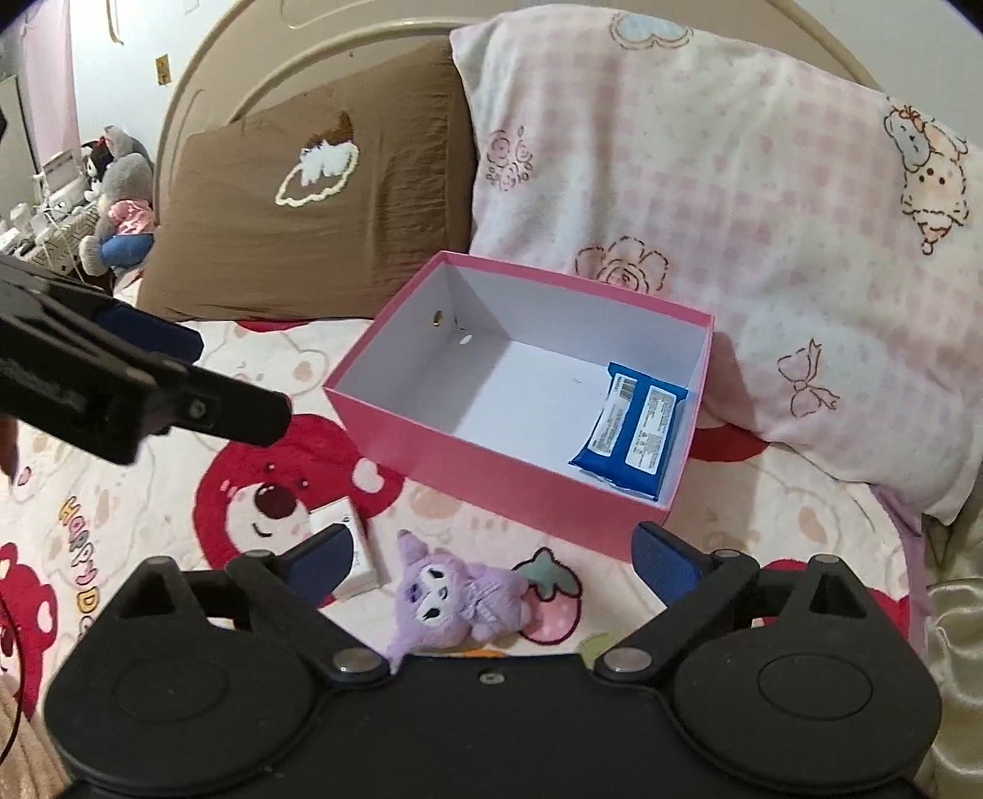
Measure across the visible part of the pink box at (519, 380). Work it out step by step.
Actual size: about 23.1 cm
Opposite edges: (477, 506), (555, 273)
Apparent size = sqrt((555 - 477)^2 + (506 - 273)^2) = 246 px
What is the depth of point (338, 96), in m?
0.471
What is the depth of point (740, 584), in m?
0.075
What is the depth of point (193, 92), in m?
0.599
